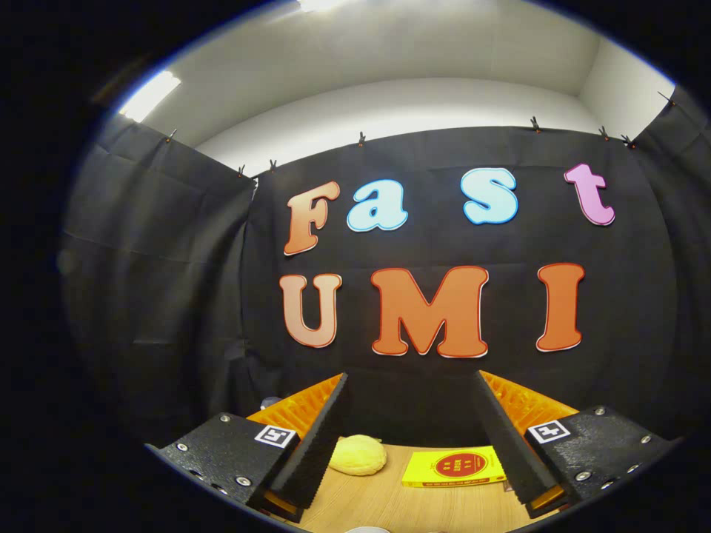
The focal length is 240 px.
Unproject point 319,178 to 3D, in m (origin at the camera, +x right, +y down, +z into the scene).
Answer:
(-0.176, -0.443, 1.016)

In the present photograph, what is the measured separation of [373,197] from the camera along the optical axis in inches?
34.19

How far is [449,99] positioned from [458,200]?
2.577ft

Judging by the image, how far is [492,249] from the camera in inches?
24.91

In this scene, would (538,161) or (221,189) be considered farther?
(221,189)

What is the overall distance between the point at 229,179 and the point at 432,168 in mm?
1020

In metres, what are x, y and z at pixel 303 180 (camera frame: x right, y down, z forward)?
(-0.263, -0.459, 1.066)

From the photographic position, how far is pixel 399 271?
75.1cm

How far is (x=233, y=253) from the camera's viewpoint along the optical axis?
1.101 meters

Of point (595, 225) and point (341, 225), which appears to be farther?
point (341, 225)

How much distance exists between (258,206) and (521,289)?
1.240m

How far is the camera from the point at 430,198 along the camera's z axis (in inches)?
29.78

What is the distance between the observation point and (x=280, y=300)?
0.991 metres

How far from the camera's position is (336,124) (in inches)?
45.61

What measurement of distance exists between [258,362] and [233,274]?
478 mm

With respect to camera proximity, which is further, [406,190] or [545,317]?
[406,190]

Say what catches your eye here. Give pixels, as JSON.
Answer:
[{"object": "flat yellow packet", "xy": [455, 467]}]

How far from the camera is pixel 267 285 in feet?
3.406
